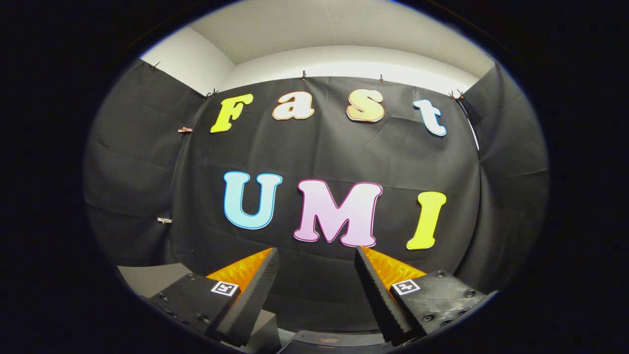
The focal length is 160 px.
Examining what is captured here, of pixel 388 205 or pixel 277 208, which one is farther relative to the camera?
pixel 277 208

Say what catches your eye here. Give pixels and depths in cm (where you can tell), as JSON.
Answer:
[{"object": "white wall", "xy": [344, 59]}, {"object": "small square marker tag", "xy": [224, 288], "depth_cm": 5.8}]

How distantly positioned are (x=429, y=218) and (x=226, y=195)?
3.261ft

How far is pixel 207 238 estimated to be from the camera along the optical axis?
711 millimetres

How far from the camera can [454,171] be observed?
597 millimetres

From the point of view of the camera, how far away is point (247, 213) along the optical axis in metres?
0.71

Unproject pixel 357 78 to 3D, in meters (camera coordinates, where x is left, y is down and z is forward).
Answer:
(-0.225, -0.694, 0.714)

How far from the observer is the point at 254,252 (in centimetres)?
67.6

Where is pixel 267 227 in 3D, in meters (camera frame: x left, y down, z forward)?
(0.235, 0.232, 0.690)

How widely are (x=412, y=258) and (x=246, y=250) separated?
0.80m

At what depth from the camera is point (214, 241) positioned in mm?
704

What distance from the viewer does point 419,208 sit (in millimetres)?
609

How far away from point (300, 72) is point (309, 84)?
0.912 feet

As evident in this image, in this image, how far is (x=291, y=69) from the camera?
90.4cm

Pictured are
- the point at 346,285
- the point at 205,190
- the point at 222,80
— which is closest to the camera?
the point at 346,285

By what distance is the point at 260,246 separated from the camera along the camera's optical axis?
0.68m

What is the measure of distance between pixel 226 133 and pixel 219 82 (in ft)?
3.44

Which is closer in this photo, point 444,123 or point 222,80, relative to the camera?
point 444,123
